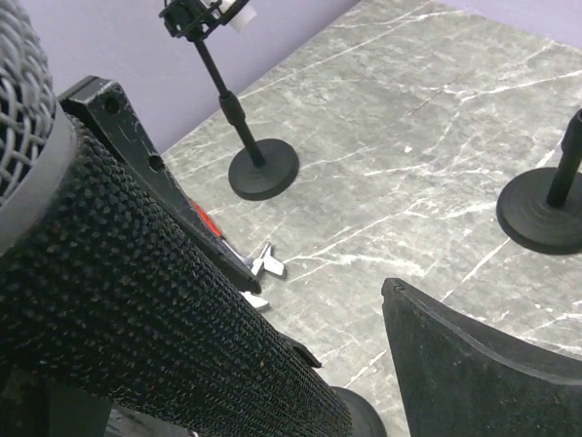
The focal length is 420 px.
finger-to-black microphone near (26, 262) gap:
8.9cm
